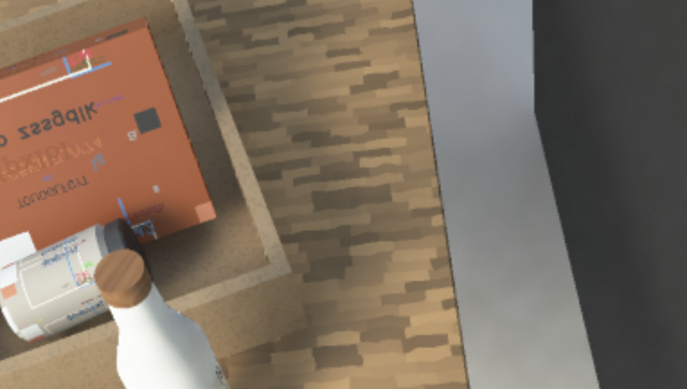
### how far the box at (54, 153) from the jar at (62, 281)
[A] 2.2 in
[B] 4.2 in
B

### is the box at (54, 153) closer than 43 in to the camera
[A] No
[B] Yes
B

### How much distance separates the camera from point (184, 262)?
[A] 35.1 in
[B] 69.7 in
A

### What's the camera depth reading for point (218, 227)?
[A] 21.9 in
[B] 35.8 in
B

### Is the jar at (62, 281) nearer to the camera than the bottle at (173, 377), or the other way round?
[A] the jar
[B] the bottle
B

